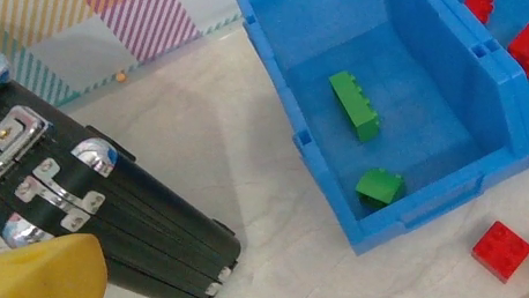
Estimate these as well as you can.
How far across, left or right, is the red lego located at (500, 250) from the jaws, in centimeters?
Looks like 13.1 cm to the right.
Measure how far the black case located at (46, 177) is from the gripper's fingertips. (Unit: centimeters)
The gap is 19.1 cm.
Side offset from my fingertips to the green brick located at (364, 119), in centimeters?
3.4 cm to the right, roughly.
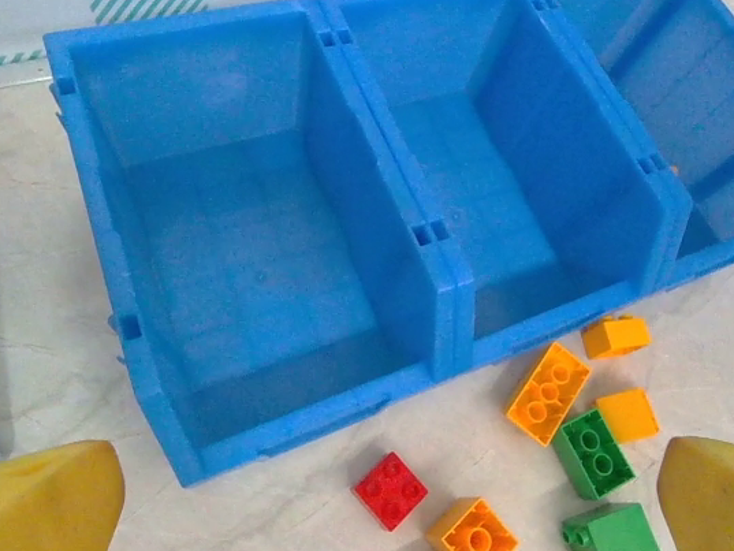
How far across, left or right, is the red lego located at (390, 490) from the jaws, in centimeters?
Looks like 0.3 cm to the right.
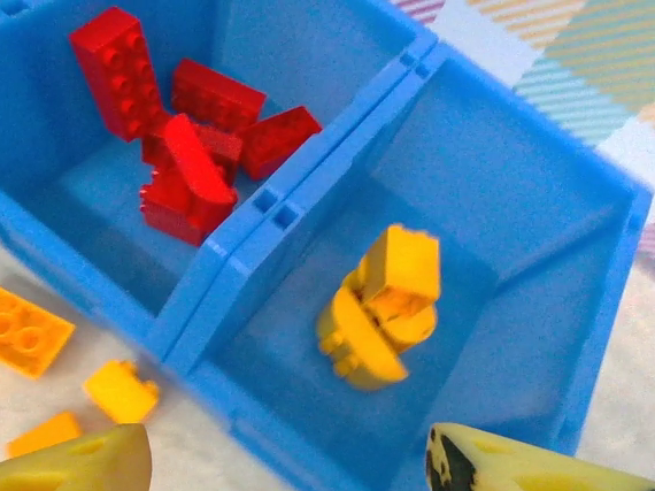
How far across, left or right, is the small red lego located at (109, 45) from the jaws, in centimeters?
Looks like 8.8 cm to the left.
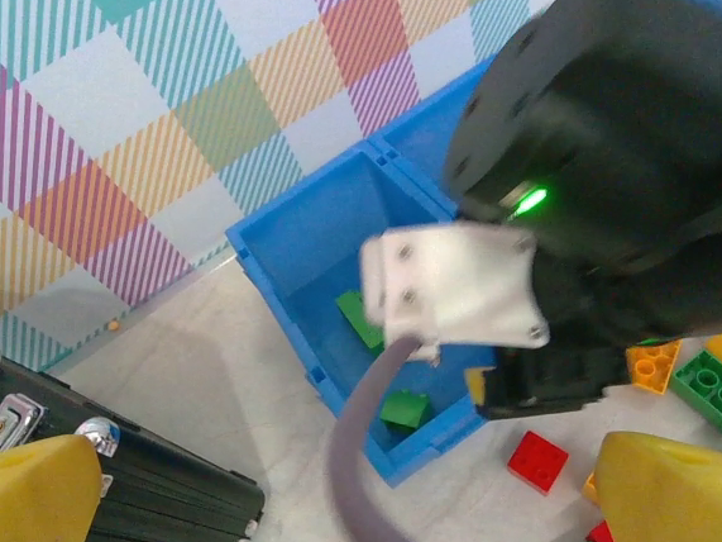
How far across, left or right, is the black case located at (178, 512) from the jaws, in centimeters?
Looks like 10.0 cm to the left.
